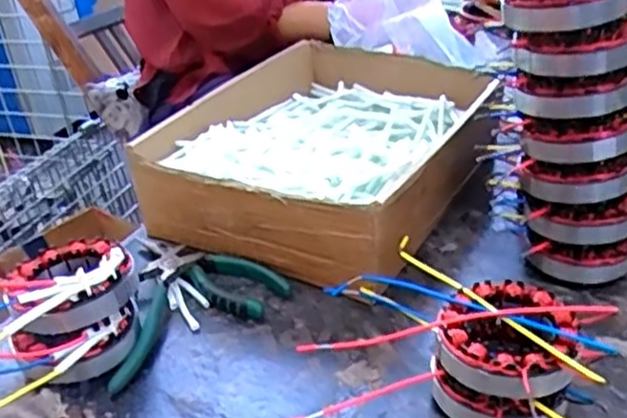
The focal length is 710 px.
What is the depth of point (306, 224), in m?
0.64
